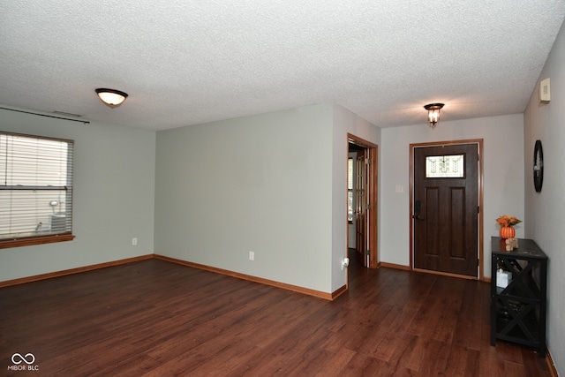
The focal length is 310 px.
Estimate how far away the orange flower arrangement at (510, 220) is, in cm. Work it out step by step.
Endpoints: (495, 220), (522, 222)
Physical size ≈ 26.7 cm
Apparent size = √((522 - 495)² + (222 - 220)²) = 27 px
Distance = focal length × physical size / apparent size = 310 × 26.7 / 27 = 306.6 cm
